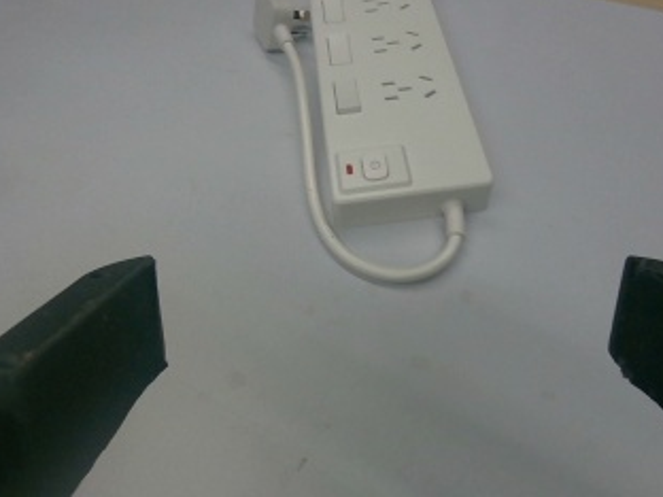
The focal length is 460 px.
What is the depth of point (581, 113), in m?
0.290
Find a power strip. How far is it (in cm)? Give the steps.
Pixel: (406, 158)
Edge pixels: (322, 107), (461, 94)
Apparent size = sqrt((461 - 322)^2 + (107 - 94)^2) = 140 px
Actual size: about 8.3 cm
Distance from the camera = focal length * actual size / apparent size = 460 * 8.3 / 140 = 27.3 cm
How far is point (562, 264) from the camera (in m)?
0.239
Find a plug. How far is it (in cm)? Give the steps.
Pixel: (277, 13)
Edge pixels: (256, 19), (309, 19)
Apparent size = 309 - 256 = 53 px
Actual size: about 3.8 cm
Distance from the camera = focal length * actual size / apparent size = 460 * 3.8 / 53 = 33.0 cm
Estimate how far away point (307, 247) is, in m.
0.256
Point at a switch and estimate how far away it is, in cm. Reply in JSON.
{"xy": [347, 92], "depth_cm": 28.0}
